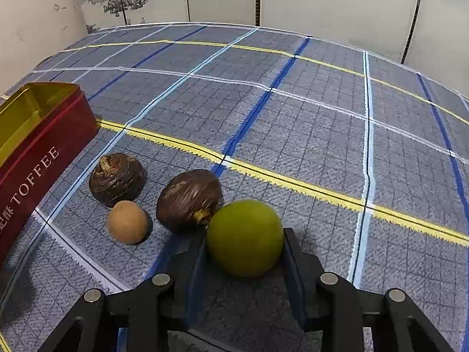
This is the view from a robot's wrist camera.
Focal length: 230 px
The true width of the green fruit located at (246, 231) is 34 mm.
The depth at the green fruit located at (246, 231) is 95 mm.
